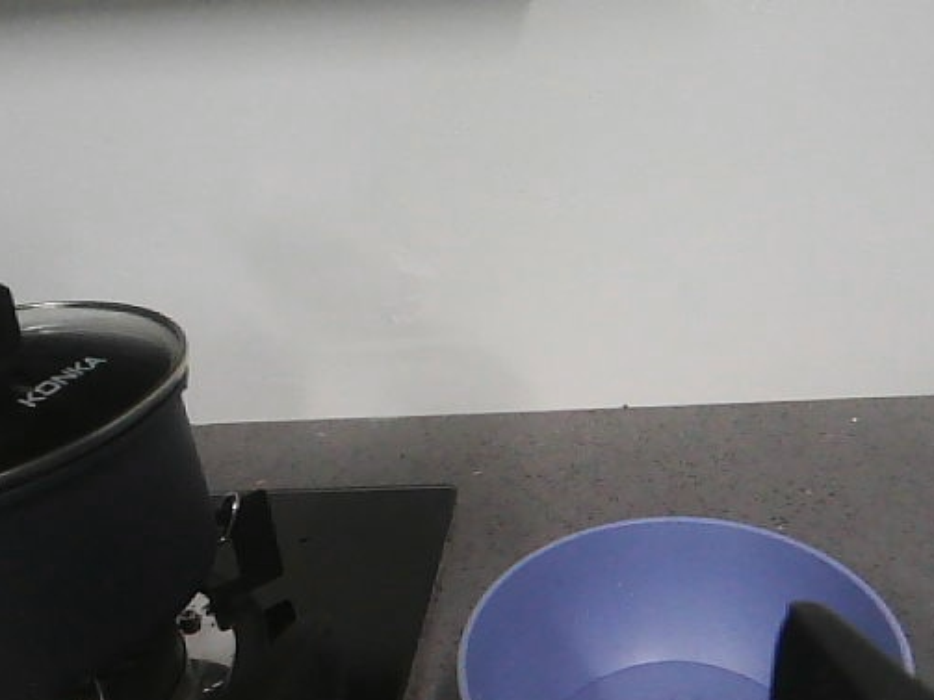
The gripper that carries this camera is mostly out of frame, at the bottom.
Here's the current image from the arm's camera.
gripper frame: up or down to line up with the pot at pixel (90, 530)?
down
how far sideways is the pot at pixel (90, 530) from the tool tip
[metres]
0.154 to the left
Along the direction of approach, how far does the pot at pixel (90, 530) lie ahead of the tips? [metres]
0.173
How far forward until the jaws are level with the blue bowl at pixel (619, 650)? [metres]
0.227
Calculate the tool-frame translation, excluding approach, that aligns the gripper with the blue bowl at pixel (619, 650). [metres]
0.025 to the right, then 0.152 down
